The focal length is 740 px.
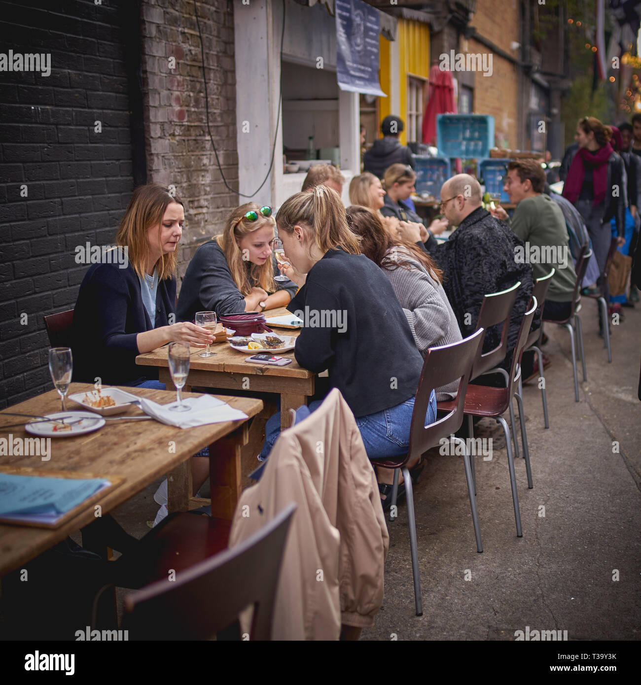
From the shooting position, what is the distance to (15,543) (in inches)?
59.9

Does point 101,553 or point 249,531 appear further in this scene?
point 101,553

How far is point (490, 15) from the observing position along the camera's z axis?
1580 cm

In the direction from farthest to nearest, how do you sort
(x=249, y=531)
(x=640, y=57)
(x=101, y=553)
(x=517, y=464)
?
(x=640, y=57), (x=517, y=464), (x=101, y=553), (x=249, y=531)

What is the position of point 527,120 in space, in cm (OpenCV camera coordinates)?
(570, -611, 2030)

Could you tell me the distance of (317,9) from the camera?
7348 mm

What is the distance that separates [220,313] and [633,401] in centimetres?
333

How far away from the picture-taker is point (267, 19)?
6.02 metres

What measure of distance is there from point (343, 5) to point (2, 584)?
6.32 meters

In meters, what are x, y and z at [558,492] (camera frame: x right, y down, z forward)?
(1.25, 0.78, 3.87)

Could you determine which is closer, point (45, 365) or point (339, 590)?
point (339, 590)

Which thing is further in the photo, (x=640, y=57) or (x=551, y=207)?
(x=640, y=57)

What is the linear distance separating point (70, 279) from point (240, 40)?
2.79 meters

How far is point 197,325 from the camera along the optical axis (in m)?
2.93

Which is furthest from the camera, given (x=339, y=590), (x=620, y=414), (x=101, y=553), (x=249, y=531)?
(x=620, y=414)

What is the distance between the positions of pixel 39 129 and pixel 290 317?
187 cm

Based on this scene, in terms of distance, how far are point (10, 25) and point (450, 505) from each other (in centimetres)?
342

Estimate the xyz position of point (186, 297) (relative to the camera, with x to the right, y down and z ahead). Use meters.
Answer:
(-0.68, -0.23, 3.74)

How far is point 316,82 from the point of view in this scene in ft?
28.9

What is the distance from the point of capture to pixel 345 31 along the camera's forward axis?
7289 millimetres

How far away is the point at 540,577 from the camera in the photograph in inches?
119

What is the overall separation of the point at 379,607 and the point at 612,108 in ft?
105

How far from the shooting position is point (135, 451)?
1990 mm
